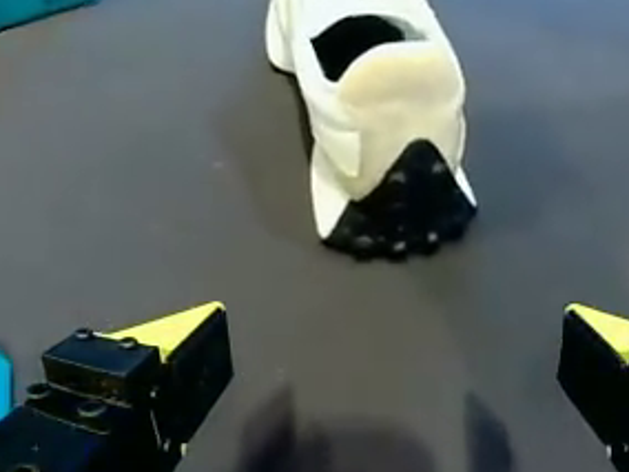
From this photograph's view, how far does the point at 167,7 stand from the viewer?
1.416 feet

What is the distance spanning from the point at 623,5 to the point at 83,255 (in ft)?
1.867

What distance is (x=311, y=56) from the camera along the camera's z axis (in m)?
0.226

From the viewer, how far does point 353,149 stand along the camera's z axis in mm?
210

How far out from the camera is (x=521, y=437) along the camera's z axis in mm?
201

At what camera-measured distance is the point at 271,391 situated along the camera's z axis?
9.04 inches

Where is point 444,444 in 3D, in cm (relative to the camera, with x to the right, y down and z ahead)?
(5.7, 10.4, 20.6)

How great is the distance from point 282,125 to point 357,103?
0.142 metres

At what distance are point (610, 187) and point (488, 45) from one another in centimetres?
17.1

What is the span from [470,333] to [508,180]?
0.109 m

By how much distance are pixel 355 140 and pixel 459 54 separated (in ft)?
0.694

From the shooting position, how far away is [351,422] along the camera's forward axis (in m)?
0.218

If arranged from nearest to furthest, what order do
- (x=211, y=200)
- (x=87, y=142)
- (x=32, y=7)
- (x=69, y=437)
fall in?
(x=69, y=437), (x=211, y=200), (x=87, y=142), (x=32, y=7)

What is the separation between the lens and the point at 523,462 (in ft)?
0.638

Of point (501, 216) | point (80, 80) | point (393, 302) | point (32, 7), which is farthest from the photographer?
point (32, 7)

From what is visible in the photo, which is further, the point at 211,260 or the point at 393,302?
the point at 211,260

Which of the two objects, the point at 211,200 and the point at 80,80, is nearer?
the point at 211,200

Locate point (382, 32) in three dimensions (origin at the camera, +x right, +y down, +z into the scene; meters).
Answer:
(0.033, -0.105, 0.224)

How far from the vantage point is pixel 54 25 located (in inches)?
17.29

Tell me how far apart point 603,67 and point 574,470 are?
33.4 centimetres

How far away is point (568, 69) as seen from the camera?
13.28 inches

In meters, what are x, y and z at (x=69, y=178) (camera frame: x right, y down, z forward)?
(-0.184, -0.033, 0.315)
